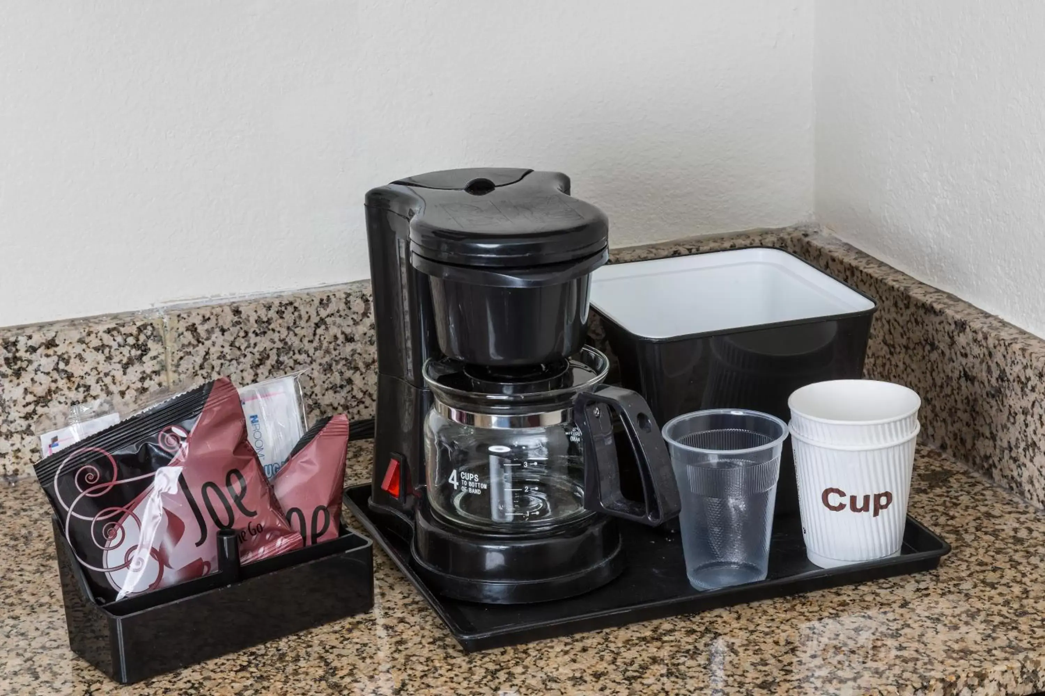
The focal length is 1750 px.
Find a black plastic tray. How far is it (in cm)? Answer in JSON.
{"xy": [646, 580], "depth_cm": 102.5}
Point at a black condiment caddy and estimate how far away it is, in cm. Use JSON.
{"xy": [215, 605], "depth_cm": 95.8}
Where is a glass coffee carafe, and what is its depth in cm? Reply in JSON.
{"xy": [527, 448], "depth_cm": 102.6}
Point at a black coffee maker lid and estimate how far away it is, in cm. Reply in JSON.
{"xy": [496, 218], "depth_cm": 96.0}
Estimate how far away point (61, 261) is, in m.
1.165
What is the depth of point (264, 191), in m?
1.198
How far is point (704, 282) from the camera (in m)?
1.220
